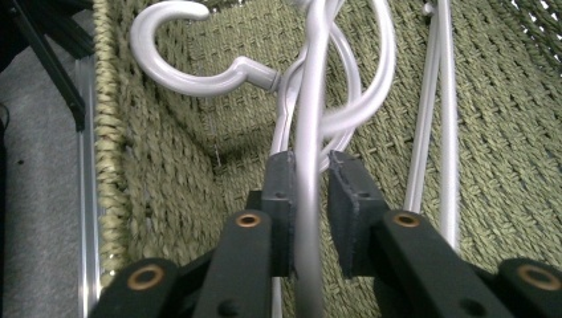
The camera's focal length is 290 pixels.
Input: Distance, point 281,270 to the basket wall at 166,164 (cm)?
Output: Estimated: 8.0 centimetres.
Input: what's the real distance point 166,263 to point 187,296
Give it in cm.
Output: It comes to 0.9 centimetres.
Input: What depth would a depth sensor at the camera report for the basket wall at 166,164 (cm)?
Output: It's 13.1 centimetres away.
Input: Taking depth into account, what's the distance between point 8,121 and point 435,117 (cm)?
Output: Looks like 140.9 centimetres.
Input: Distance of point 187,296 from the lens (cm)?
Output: Around 6.2 centimetres.
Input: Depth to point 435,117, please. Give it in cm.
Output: Around 20.2 centimetres.
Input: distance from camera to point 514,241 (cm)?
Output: 17.0 centimetres, roughly.
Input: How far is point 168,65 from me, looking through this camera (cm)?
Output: Looks like 14.2 centimetres.
